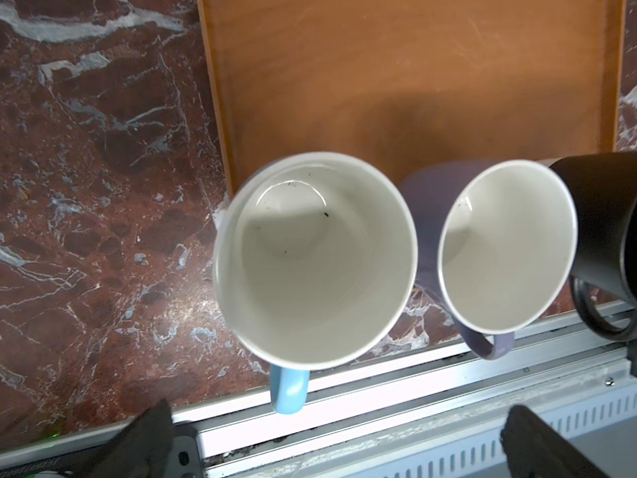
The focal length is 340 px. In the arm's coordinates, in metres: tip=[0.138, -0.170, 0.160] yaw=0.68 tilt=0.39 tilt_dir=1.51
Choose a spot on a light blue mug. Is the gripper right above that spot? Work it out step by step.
Light blue mug: at (315, 236)
Going straight down, the gripper lands at: (296, 332)
Error right in the image ≈ 0.031 m
Error up in the image ≈ 0.020 m
Image right, in the arm's axes = (cos(yaw), sin(yaw)) = (cos(0.68), sin(0.68)) = (0.778, 0.629)
Image up, in the arm's axes = (-sin(yaw), cos(yaw)) = (-0.629, 0.778)
Move = error right · image right + error up · image up = 0.031 · (0.778, 0.629) + 0.020 · (-0.629, 0.778) = (0.012, 0.035) m
New position = tip + move = (0.138, -0.170) + (0.012, 0.035) = (0.150, -0.135) m
Distance to move = √(0.012² + 0.035²) = 0.037 m
Lined up (within 0.02 m)? 0.037 ≥ 0.02, so no
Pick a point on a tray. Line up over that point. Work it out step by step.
Tray: at (404, 47)
Going straight down, the gripper lands at: (296, 332)
Error right in the image ≈ 0.093 m
Error up in the image ≈ 0.140 m
Image right, in the arm's axes = (cos(yaw), sin(yaw)) = (cos(0.68), sin(0.68)) = (0.778, 0.629)
Image up, in the arm's axes = (-sin(yaw), cos(yaw)) = (-0.629, 0.778)
Move = error right · image right + error up · image up = 0.093 · (0.778, 0.629) + 0.140 · (-0.629, 0.778) = (-0.016, 0.167) m
New position = tip + move = (0.138, -0.170) + (-0.016, 0.167) = (0.122, -0.003) m
Distance to move = √((-0.016)² + 0.167²) = 0.168 m
Lined up to begin with (within 0.02 m)? 0.168 ≥ 0.02, so no
